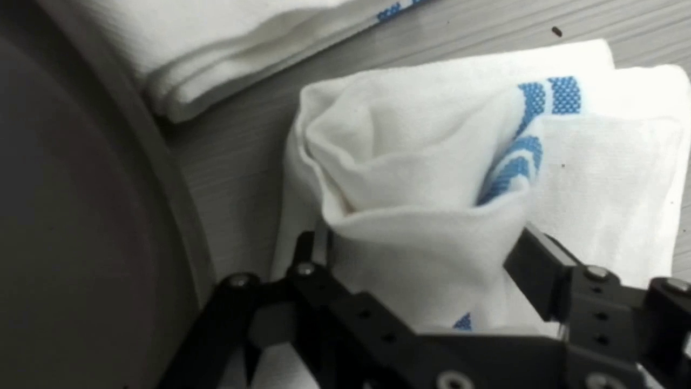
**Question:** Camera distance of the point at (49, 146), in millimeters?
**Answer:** about 159 millimeters

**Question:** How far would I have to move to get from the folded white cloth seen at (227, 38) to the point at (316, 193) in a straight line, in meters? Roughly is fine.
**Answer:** about 0.06 meters

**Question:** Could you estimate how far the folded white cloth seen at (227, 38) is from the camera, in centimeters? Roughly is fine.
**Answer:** about 13 centimeters

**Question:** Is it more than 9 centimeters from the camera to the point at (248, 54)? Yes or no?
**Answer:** yes

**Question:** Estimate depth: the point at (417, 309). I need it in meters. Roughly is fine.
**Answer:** about 0.15 meters

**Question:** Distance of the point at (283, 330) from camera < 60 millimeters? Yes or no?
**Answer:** no

